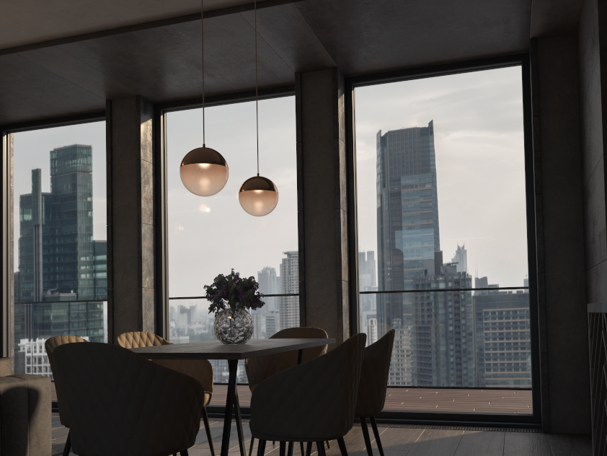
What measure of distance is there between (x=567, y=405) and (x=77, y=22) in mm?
4560

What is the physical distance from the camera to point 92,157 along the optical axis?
6570 mm

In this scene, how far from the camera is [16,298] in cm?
667

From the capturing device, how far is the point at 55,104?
250 inches

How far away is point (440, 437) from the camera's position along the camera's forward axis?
4552 mm

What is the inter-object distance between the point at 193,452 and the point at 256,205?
1.79m

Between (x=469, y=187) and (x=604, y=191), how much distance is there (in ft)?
5.64

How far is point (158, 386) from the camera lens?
2.34 metres

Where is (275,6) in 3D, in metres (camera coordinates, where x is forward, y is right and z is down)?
(4.47, -0.19, -1.49)

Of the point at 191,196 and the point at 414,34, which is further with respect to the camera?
the point at 191,196

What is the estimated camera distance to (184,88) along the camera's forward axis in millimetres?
5971

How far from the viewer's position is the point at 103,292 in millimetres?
6348

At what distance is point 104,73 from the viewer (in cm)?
558

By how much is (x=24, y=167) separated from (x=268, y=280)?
119 inches

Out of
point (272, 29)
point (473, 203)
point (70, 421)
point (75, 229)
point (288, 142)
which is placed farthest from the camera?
point (75, 229)

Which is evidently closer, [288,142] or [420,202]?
[420,202]

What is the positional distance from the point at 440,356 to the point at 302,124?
2298 millimetres

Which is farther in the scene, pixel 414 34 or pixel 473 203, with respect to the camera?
pixel 473 203

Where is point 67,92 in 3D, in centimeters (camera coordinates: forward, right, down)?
(602, -217, -123)

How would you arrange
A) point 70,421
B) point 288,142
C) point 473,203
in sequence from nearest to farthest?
point 70,421
point 473,203
point 288,142

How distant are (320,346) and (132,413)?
2.19 metres

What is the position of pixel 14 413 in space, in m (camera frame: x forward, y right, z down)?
(3.49, -1.62, 1.04)

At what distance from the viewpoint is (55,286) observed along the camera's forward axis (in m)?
6.54
